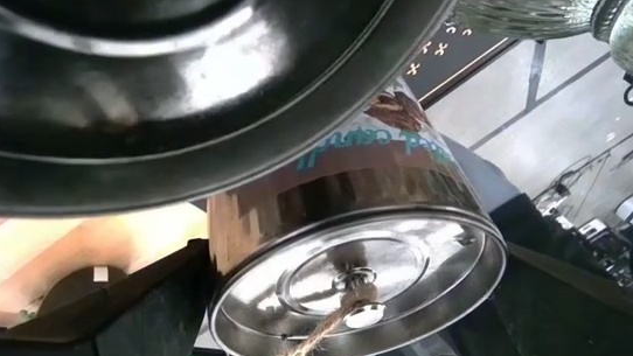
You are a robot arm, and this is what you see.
> How long would a straight line from the point at (545, 13) to the point at (403, 316) be, in inches? Leave out the unit.
4.5
> Work out how far the point at (596, 149) is from the point at (555, 173). (Unit: inches) Leave out the unit.
17.6
> Estimate depth: the point at (563, 290). (Unit: inches) Leave out the unit.
3.0
> How far away from the viewer does the point at (596, 149) sit, in inches? Leave out the unit.
136.2
> How far does the camera sit from the point at (555, 173), in inches? Leave out the unit.
135.5
